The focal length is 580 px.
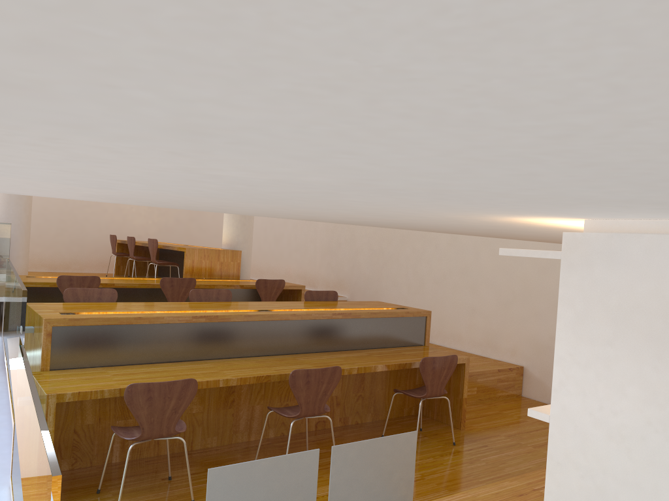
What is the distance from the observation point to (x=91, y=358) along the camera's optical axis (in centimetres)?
358

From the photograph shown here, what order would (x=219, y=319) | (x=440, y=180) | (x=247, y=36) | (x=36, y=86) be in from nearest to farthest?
(x=247, y=36) → (x=36, y=86) → (x=440, y=180) → (x=219, y=319)

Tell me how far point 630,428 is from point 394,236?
683 cm

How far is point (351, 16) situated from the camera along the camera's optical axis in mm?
205

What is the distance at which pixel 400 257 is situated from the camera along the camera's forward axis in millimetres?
7727

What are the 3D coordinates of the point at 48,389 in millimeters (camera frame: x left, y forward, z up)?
(1504, 3049, -731)

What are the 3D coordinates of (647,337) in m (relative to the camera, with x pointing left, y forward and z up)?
(-0.55, 1.01, -0.15)

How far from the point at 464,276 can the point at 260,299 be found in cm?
272

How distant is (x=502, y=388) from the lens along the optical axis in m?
5.88

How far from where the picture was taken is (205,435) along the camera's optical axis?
399 centimetres

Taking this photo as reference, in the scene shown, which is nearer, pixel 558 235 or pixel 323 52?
pixel 323 52

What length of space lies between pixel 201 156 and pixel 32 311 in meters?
3.65

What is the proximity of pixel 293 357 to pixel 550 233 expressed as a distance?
2751 mm

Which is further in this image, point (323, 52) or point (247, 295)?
point (247, 295)

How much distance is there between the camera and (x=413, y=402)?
5.12m

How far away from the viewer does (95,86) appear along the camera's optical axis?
33 cm

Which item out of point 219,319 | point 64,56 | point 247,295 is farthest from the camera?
point 247,295

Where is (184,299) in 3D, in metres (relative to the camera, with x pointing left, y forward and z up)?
(1.58, 6.11, -0.52)

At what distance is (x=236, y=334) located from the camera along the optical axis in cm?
414

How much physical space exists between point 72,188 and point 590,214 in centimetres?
104

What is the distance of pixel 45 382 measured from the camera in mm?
3171

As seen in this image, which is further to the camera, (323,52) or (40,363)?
(40,363)

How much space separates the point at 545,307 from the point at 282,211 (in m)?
4.92
